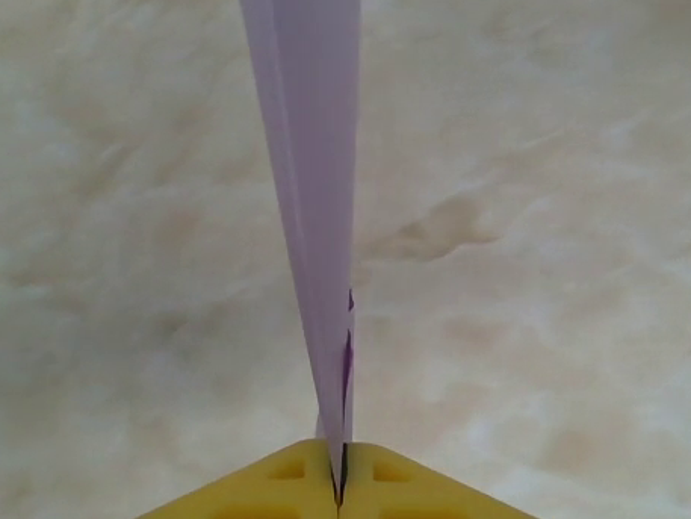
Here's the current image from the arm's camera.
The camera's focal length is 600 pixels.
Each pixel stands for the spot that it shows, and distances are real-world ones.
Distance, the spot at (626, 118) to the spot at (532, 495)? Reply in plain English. Around 18.2 cm, point to point.
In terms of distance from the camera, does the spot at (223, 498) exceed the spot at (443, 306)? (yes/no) No.
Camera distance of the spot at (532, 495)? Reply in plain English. It's 26.2 cm away.
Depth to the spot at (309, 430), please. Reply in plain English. 28.3 cm.
